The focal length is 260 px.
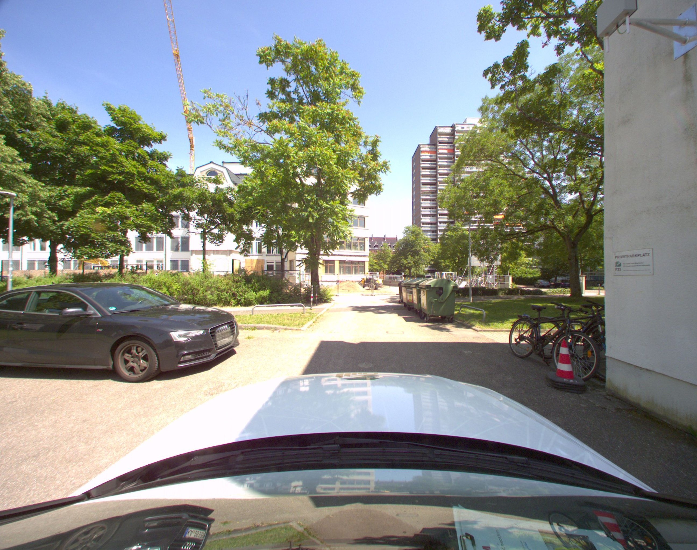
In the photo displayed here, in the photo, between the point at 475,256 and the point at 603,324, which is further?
the point at 475,256

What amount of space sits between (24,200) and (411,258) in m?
50.2

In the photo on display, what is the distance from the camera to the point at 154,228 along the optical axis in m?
12.6

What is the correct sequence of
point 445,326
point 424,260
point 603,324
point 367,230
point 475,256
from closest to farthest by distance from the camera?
point 603,324 → point 445,326 → point 475,256 → point 367,230 → point 424,260

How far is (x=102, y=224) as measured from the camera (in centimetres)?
1166

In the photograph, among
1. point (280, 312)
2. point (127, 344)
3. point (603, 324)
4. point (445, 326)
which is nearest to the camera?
point (603, 324)

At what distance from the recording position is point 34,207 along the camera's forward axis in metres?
11.3

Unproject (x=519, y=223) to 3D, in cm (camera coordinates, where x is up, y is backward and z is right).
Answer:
(306, -1603, 1023)

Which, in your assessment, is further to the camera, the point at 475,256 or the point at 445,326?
the point at 475,256

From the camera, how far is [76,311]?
380 cm

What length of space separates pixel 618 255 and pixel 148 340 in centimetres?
622

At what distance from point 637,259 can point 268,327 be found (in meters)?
7.27

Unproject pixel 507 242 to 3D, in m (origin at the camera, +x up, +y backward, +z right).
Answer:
(2.46, -21.10, 12.48)

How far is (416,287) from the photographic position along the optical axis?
1009 cm

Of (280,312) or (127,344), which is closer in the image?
(127,344)

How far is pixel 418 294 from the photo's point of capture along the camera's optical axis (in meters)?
10.0

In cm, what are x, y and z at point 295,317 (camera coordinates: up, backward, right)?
(-148, -888, -199)

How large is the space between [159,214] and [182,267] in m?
40.3

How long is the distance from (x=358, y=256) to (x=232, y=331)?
138 feet

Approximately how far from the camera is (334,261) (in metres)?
44.3

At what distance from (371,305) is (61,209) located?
16.7 metres

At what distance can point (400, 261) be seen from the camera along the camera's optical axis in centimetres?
5465

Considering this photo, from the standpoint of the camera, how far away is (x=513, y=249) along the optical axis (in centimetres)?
2282
